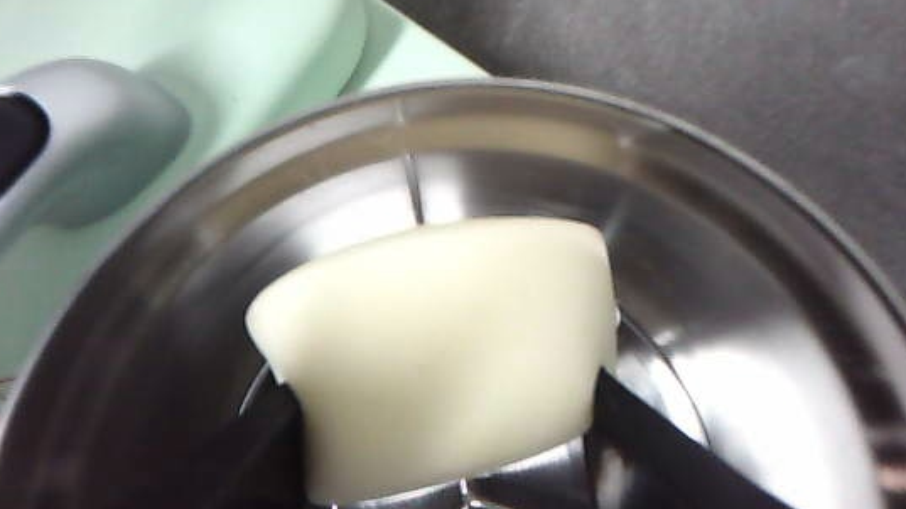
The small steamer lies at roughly 12 cm from the camera.
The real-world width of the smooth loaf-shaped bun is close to 5 cm.
